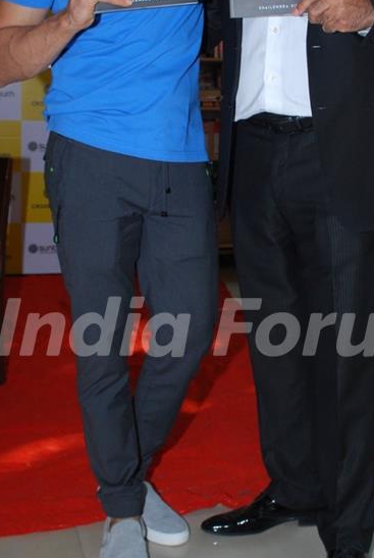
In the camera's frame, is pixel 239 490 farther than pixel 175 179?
Yes

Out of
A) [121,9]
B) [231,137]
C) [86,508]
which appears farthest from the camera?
[86,508]

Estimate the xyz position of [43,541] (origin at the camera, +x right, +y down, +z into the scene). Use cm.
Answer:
(-35, 63, 230)

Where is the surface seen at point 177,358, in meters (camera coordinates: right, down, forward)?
(-0.02, 0.18, 2.10)

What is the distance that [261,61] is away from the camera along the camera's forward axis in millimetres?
1849

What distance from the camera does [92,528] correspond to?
92.8 inches

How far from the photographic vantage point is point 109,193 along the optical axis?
1875mm

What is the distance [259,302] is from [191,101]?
1.58 ft

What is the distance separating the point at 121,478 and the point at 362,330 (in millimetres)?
656

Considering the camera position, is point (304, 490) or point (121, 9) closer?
point (121, 9)

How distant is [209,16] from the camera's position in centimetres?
202

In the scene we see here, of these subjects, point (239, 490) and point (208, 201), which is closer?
point (208, 201)

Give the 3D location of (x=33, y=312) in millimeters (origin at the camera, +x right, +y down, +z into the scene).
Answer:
(-718, 151, 4312)

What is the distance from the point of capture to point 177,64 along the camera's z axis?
6.16ft

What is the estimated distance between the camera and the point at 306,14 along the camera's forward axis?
1.73m

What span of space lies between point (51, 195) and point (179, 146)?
0.97 ft

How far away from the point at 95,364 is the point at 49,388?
1.38m

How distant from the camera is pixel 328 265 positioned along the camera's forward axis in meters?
1.86

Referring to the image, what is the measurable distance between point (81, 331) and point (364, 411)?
62 cm

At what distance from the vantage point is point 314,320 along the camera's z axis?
1.93 metres

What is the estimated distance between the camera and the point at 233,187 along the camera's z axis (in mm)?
2030

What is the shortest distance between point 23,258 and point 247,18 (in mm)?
3402

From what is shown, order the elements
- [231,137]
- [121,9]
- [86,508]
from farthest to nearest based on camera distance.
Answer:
[86,508] > [231,137] > [121,9]
